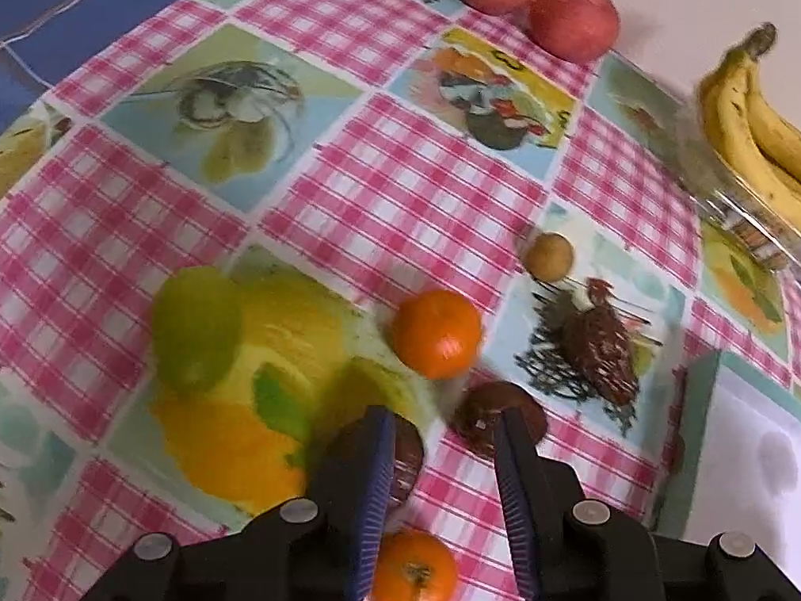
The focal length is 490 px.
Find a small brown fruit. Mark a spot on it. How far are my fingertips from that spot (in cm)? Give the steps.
Where the fingertips would meet: pixel (438, 417), depth ≈ 13.1 cm
Small brown fruit: pixel (548, 255), depth ≈ 24.8 cm
Ahead = object depth − fingertip depth = 24.8 − 13.1 = 11.7 cm
Right of the fingertips ≈ 5.7 cm
Down from the fingertips ≈ -5.3 cm
Straight-line distance = √(ahead² + right² + down²) = √(11.7² + 5.7² + (-5.3)²) = 14.1 cm
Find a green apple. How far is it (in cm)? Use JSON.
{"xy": [195, 328], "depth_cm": 15.0}
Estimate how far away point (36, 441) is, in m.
0.140
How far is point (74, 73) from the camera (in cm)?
21.2
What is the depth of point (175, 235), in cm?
20.0
